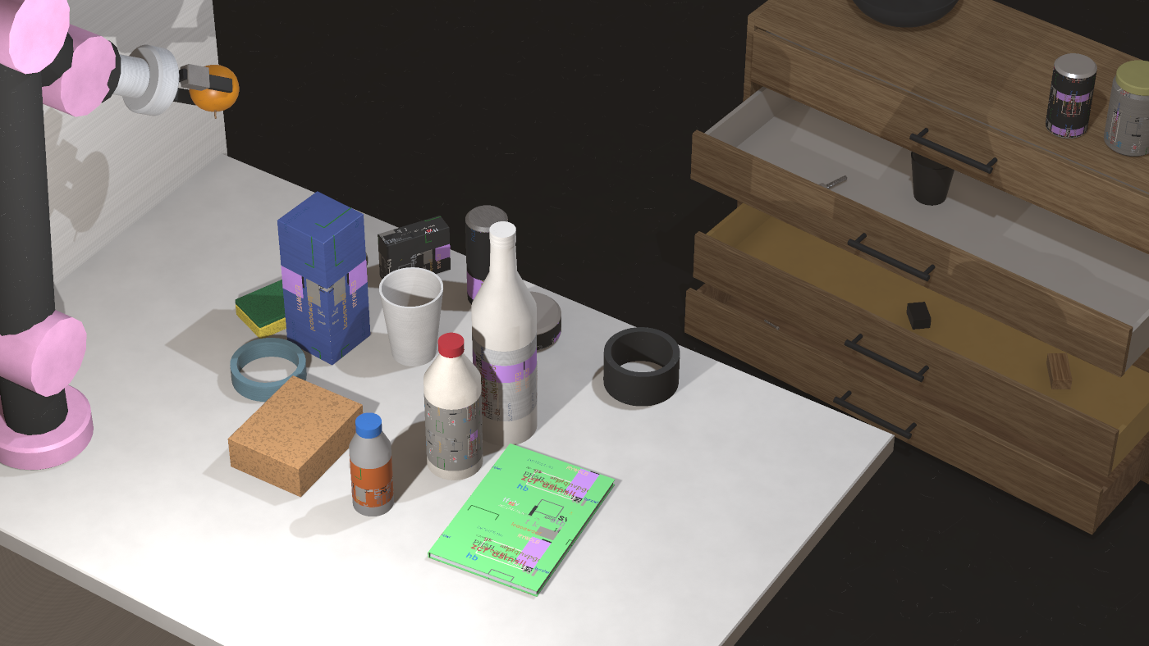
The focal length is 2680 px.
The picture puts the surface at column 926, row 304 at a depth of 459 cm.
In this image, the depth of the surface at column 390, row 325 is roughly 328 cm.
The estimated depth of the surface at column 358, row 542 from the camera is 308 cm.
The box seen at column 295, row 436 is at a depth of 315 cm.
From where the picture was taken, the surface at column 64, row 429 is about 317 cm away.
